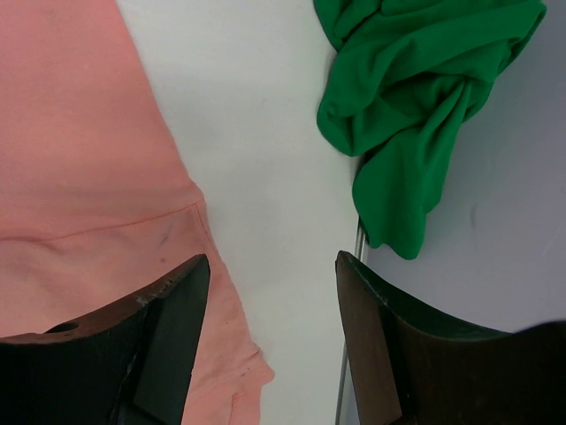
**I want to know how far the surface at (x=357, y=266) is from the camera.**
12.6 centimeters

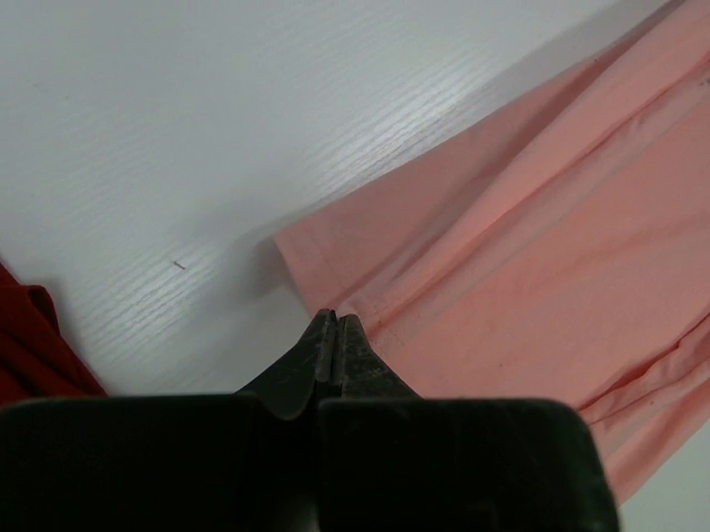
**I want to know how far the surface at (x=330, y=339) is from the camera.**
11.4 centimeters

